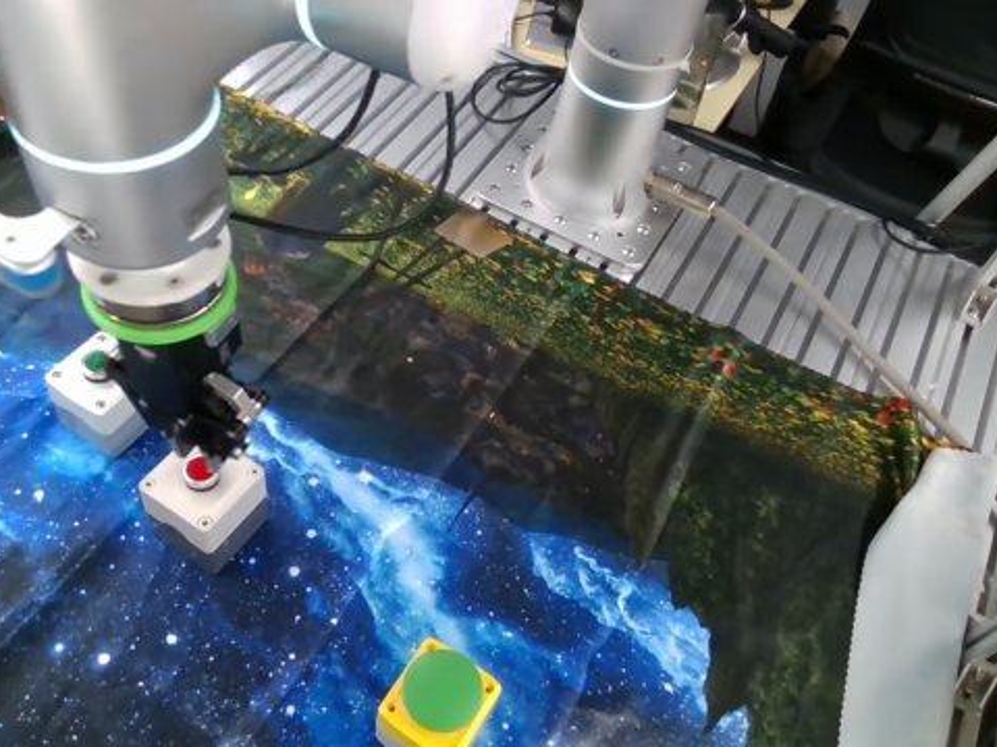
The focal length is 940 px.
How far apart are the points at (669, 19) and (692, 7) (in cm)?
2.5
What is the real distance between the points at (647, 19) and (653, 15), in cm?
0.7
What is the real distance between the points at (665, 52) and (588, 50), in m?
0.08
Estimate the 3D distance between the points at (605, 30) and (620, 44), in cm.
2.1
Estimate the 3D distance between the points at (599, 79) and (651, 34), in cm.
7.8
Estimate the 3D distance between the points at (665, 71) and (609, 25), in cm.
8.0
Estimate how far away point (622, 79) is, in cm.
99.4
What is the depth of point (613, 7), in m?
0.95
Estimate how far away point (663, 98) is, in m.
1.02
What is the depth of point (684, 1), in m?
0.92
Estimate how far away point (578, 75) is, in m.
1.03
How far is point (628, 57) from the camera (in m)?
0.97
